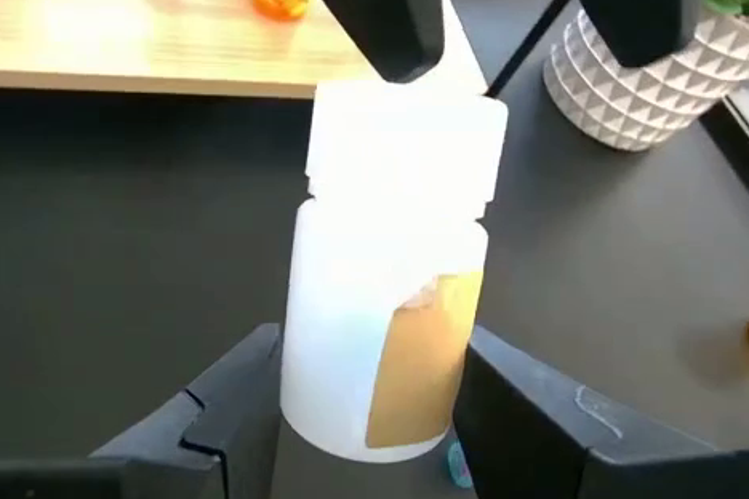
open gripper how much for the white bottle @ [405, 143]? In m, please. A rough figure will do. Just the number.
0.03
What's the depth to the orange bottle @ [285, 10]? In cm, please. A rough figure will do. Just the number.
33
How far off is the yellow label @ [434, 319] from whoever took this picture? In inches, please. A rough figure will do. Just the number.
3
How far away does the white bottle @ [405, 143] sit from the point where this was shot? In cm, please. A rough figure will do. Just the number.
7
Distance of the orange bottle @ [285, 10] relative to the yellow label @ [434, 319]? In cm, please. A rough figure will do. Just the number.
30
